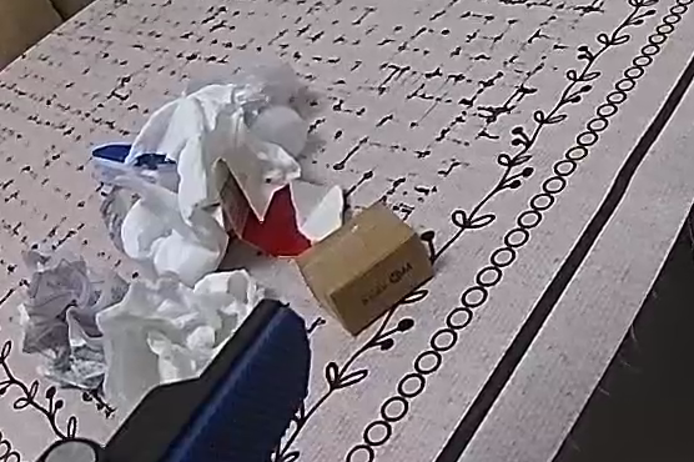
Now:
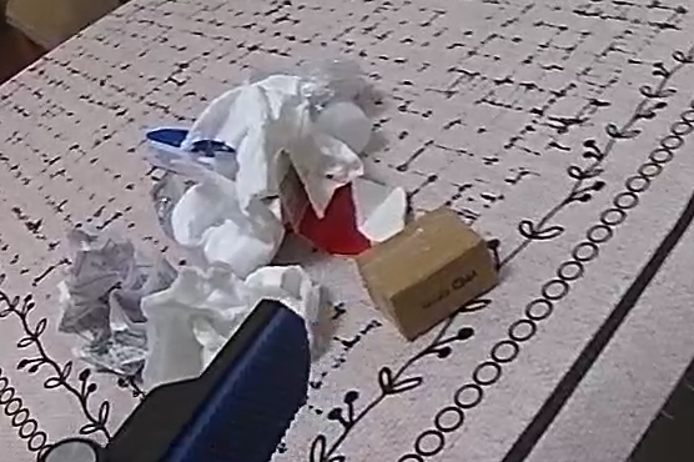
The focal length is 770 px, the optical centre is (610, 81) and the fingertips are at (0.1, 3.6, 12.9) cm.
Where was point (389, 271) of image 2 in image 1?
[328, 269]
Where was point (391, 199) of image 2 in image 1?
[328, 198]
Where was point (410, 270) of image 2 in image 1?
[347, 267]
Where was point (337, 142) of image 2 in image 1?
[273, 147]
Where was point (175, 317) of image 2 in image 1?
[129, 330]
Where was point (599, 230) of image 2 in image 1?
[529, 215]
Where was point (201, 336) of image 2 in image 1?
[155, 346]
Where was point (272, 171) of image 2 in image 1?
[211, 180]
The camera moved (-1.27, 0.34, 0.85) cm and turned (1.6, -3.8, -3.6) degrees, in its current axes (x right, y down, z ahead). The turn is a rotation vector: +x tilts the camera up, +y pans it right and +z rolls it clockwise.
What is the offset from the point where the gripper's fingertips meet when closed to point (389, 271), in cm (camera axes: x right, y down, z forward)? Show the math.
Match in image 1: (328, 269)
Lens distortion: too large to triangulate
Depth by eye ≈ 28.0 cm
Right of the camera ≈ -8.5 cm
Down from the camera ≈ 7.3 cm
Offset = (right, down, depth) - fingertips = (-8.5, 7.3, 28.0) - (0.1, 3.6, 12.9) = (-8.6, 3.7, 15.1) cm
Is that point where the fingertips would close? no
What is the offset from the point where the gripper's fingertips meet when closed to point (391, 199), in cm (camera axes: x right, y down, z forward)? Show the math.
Match in image 1: (328, 198)
Lens distortion: too large to triangulate
Depth by eye ≈ 35.0 cm
Right of the camera ≈ -10.3 cm
Down from the camera ≈ 5.6 cm
Offset = (right, down, depth) - fingertips = (-10.3, 5.6, 35.0) - (0.1, 3.6, 12.9) = (-10.4, 2.0, 22.1) cm
Is that point where the fingertips would close? no
